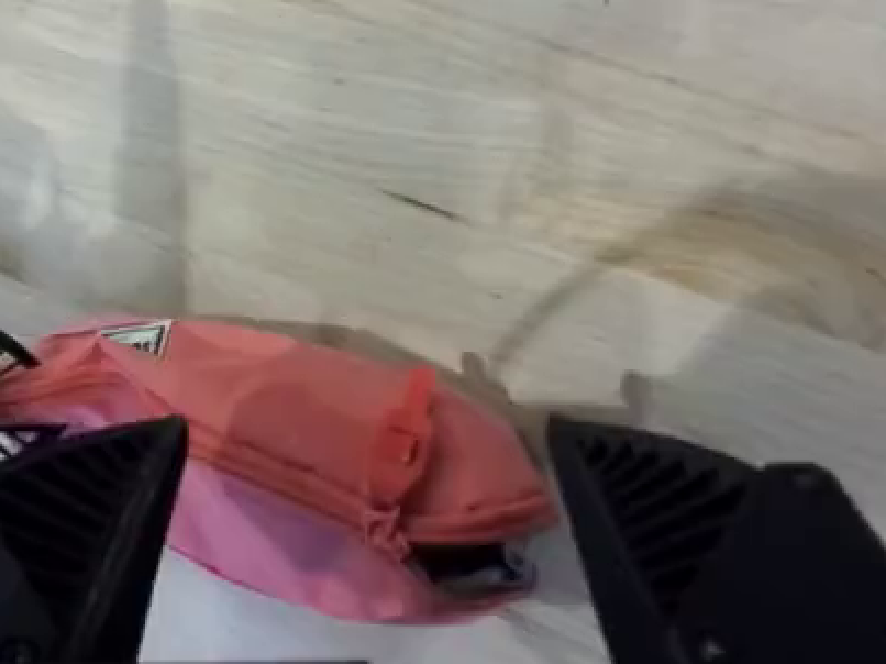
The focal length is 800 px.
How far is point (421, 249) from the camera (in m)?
0.301
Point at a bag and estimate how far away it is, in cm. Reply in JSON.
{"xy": [359, 498], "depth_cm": 22.7}
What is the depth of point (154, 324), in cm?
30.9
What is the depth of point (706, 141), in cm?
26.2
